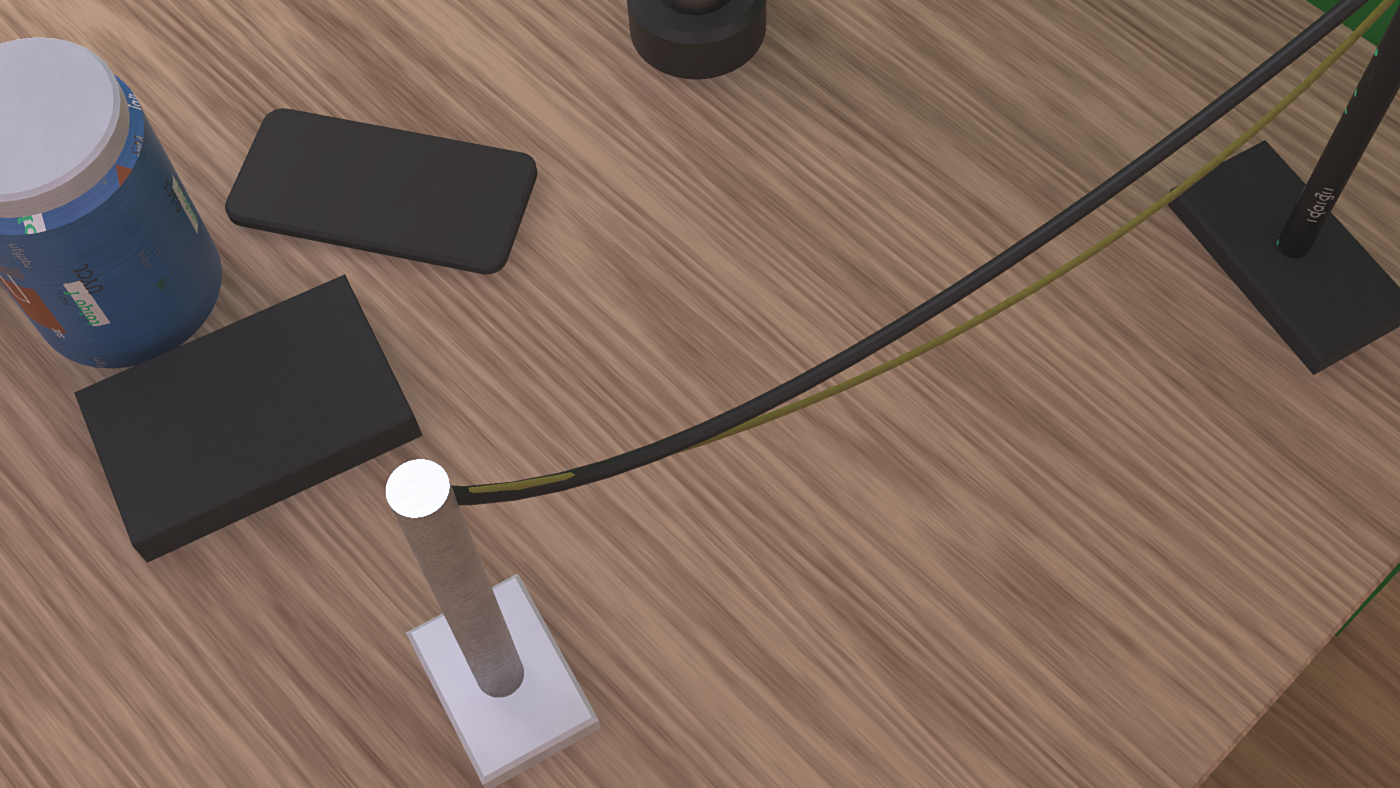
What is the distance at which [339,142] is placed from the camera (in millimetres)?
799

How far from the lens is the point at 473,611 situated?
0.573 m

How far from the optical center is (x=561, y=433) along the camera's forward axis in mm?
731

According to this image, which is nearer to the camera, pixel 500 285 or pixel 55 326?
pixel 55 326

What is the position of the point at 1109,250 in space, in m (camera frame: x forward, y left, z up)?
(0.767, -0.193, 0.068)

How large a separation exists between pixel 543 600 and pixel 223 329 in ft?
0.638

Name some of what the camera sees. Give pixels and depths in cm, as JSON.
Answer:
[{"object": "box", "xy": [245, 417], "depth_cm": 71.6}]

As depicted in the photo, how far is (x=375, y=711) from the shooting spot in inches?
26.52

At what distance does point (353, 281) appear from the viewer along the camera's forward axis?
0.771 m

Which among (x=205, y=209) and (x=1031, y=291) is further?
(x=205, y=209)

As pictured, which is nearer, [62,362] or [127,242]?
[127,242]

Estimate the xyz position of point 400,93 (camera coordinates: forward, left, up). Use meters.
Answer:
(0.823, 0.151, 0.152)

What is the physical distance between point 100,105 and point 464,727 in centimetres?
28.9

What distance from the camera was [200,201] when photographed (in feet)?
2.610

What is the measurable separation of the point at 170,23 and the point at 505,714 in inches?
16.70

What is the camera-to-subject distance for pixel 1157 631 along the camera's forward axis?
67.9 centimetres

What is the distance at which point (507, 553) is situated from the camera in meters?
0.705

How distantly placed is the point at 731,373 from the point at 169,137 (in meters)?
0.312
